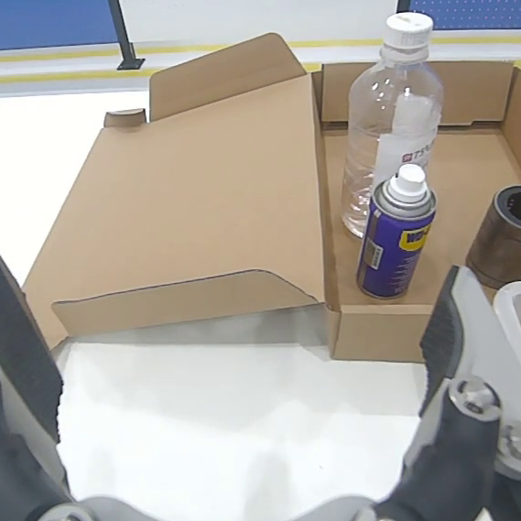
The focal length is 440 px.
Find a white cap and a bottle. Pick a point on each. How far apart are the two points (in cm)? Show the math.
White cap: at (406, 29), depth ≈ 27.4 cm
Bottle: at (394, 103), depth ≈ 30.0 cm
Offset across the image ≈ 3.9 cm
Depth offset = 30.0 − 27.4 = 2.6 cm
Distance = √(offset across the image² + depth offset²) = √(3.9² + 2.6²) = 4.7 cm
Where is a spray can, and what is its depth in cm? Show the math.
Location: (402, 211)
Edges: (367, 223), (426, 238)
Size in the image = √((426 − 367)² + (238 − 223)²) = 61 px
True size ≈ 4.1 cm
Depth = focal length × true size / size in the image = 440 × 4.1 / 61 = 29.6 cm
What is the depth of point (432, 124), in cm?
31.4
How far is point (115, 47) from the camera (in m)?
2.604
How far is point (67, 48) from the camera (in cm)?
262.6
